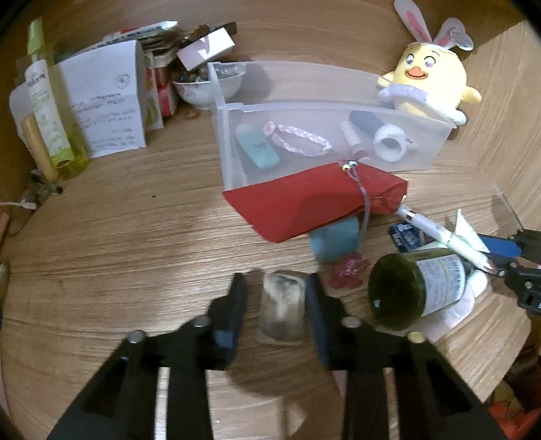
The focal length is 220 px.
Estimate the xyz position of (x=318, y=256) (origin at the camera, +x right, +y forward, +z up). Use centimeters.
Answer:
(3.0, 13.6, -2.3)

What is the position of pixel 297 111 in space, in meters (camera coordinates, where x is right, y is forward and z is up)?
(0.017, 0.128, 0.069)

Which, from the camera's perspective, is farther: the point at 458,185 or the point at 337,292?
the point at 458,185

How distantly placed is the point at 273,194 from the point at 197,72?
0.773 feet

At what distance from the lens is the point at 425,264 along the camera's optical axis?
85mm

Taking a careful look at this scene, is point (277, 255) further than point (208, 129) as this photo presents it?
No

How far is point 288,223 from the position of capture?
10.1cm

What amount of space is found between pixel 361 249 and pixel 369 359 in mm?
102

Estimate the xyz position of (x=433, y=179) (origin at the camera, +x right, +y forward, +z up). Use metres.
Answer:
(0.202, 0.219, 0.052)

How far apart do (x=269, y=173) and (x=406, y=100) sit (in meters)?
0.30

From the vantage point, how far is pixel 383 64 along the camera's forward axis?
0.33 m

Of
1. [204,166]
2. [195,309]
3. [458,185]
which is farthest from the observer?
[458,185]

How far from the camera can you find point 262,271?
0.446ft

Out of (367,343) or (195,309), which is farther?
(195,309)

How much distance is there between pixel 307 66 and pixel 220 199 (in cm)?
21.3

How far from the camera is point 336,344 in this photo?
6.8cm

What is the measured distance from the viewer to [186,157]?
20.9 cm

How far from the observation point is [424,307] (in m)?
0.08

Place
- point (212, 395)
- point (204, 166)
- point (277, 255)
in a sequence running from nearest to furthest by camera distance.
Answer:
1. point (212, 395)
2. point (277, 255)
3. point (204, 166)

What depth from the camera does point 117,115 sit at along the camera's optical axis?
184mm

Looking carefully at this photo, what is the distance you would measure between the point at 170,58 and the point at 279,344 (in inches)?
12.57

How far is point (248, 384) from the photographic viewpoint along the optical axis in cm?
9.2

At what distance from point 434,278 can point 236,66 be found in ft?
0.91
